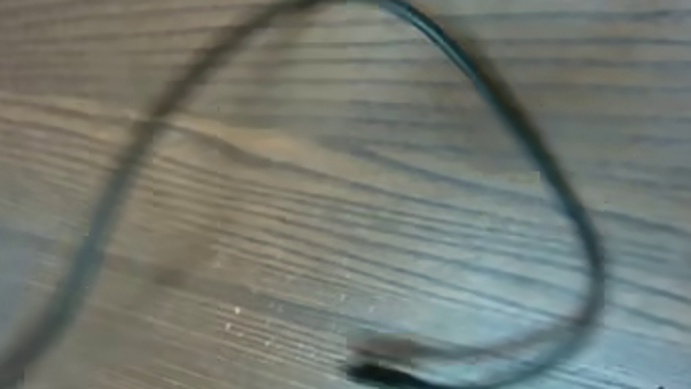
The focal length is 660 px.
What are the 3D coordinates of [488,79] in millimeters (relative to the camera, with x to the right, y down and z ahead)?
(47, -38, 216)

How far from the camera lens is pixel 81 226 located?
1.019ft

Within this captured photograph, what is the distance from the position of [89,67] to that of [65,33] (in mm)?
18

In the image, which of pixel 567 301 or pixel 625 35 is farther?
pixel 567 301

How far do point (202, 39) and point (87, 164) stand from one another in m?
0.088

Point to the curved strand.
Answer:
(585, 232)

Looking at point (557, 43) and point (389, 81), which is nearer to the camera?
point (557, 43)

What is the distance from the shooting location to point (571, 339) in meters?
0.233

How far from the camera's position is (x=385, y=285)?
256 millimetres

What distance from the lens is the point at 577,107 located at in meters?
0.208

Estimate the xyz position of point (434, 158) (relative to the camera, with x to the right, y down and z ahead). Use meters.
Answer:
(0.031, -0.013, 0.232)

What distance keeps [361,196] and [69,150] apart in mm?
143

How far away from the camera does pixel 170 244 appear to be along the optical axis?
29.2 centimetres

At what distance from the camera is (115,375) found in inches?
13.20

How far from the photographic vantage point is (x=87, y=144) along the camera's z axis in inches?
11.50

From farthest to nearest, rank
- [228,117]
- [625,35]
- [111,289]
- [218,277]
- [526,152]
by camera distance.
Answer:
[111,289], [218,277], [228,117], [526,152], [625,35]

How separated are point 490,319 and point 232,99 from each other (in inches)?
5.09

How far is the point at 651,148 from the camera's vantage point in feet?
0.667
